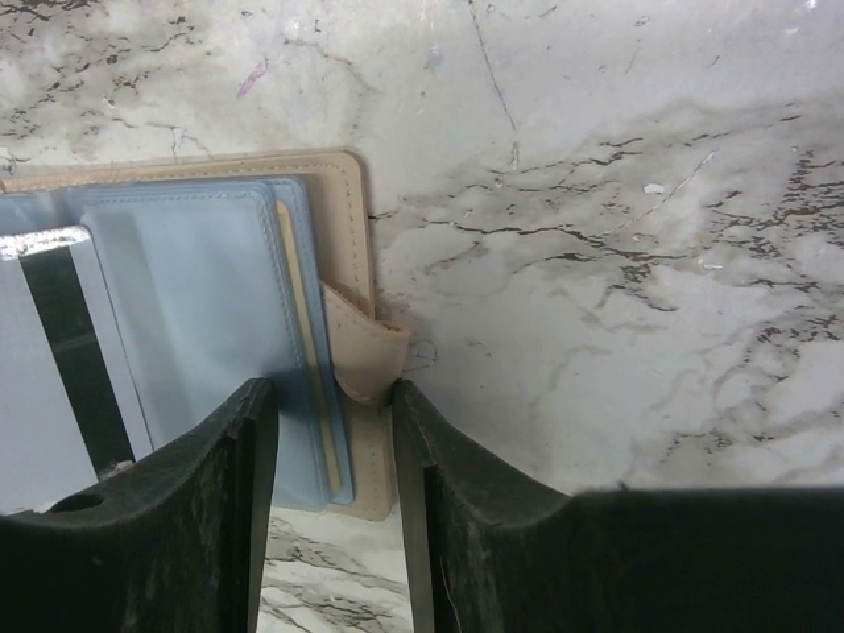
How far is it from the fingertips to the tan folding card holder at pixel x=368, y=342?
approx 1.9 centimetres

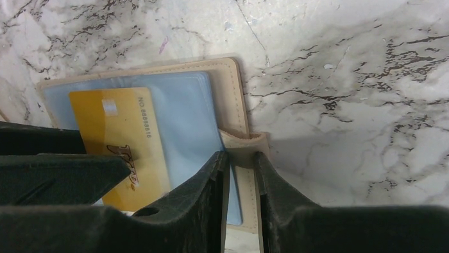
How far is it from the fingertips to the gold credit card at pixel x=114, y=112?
approx 8.0 centimetres

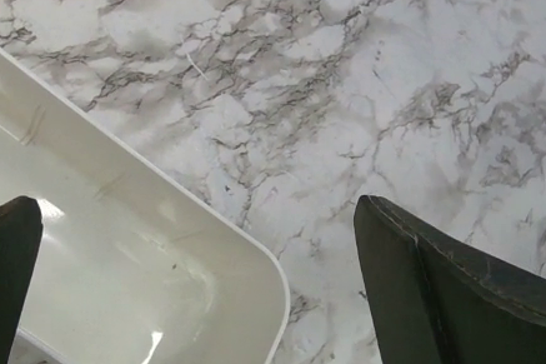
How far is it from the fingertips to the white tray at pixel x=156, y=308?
approx 20.8 centimetres

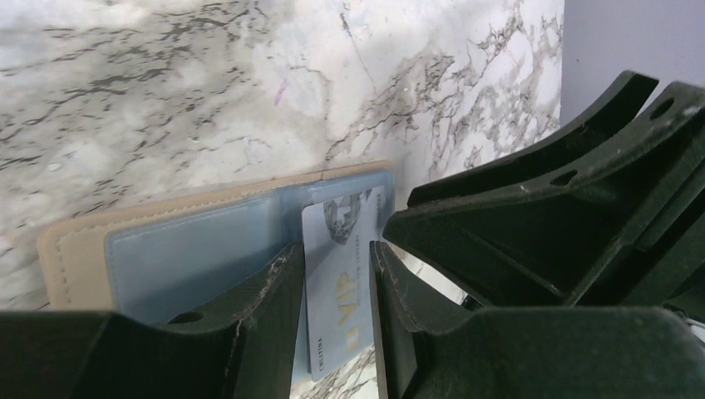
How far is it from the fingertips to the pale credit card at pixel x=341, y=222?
approx 2.4 centimetres

